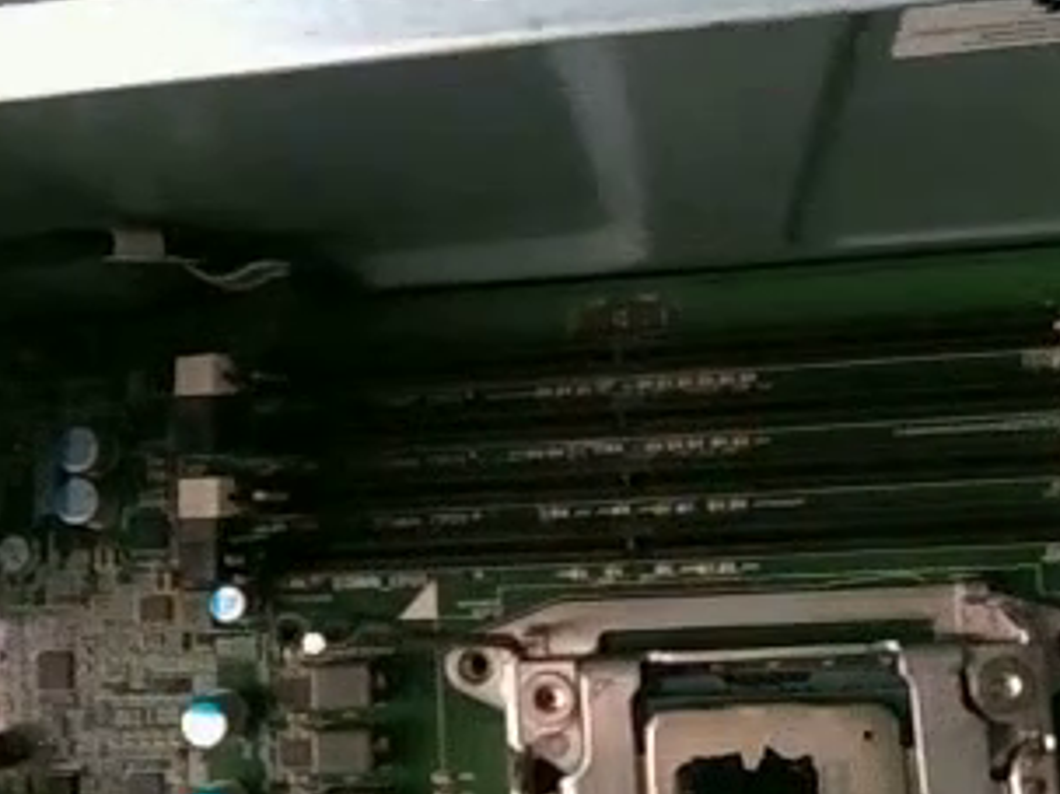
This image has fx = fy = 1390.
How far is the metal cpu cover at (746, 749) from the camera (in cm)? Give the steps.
Real size: about 8.3 cm
Edge pixels: (506, 723), (1055, 783)
Size in the image = sqrt((1055 - 506)^2 + (783 - 723)^2) = 552 px
Distance = focal length * real size / size in the image = 1390 * 8.3 / 552 = 20.9 cm
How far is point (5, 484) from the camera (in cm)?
24.8
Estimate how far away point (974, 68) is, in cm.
13.6
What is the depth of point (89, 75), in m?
0.09
